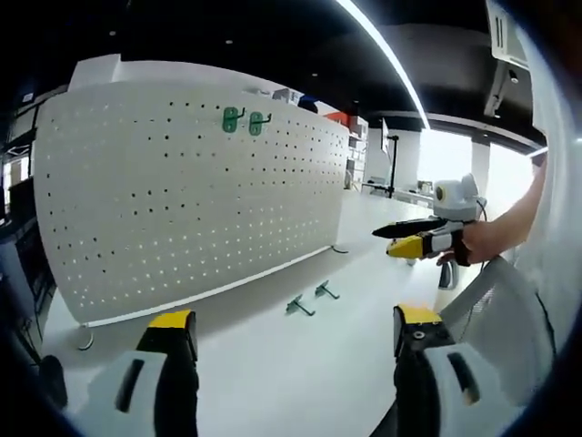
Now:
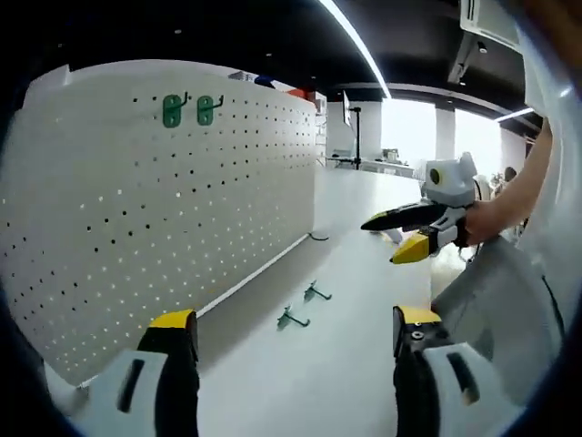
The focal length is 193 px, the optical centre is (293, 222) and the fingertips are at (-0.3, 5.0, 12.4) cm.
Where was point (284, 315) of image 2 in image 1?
[294, 302]
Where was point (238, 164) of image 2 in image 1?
[277, 171]
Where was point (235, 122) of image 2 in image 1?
[279, 136]
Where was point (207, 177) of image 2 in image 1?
[250, 178]
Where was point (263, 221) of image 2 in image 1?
[291, 223]
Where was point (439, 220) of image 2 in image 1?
[437, 229]
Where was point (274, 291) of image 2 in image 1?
[286, 285]
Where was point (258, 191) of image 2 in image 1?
[291, 196]
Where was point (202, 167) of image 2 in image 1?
[247, 168]
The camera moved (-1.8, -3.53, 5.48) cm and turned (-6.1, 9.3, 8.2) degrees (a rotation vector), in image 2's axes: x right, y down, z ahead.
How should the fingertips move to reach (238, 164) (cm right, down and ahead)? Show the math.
Match in image 1: (277, 171)
Lens distortion: too large to triangulate
Depth by eye ≈ 29.1 cm
Right of the camera ≈ -8.8 cm
Down from the camera ≈ -9.3 cm
From the fingertips = (right, down, depth) - fingertips = (-8.8, -9.3, 29.1) - (-0.3, 5.0, 12.4) = (-8.5, -14.3, 16.7) cm
Between the fingers? no
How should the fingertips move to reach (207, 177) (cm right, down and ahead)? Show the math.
Match in image 1: (250, 178)
Lens distortion: too large to triangulate
Depth by eye ≈ 25.0 cm
Right of the camera ≈ -12.2 cm
Down from the camera ≈ -6.3 cm
From the fingertips = (right, down, depth) - fingertips = (-12.2, -6.3, 25.0) - (-0.3, 5.0, 12.4) = (-11.9, -11.3, 12.6) cm
Between the fingers? no
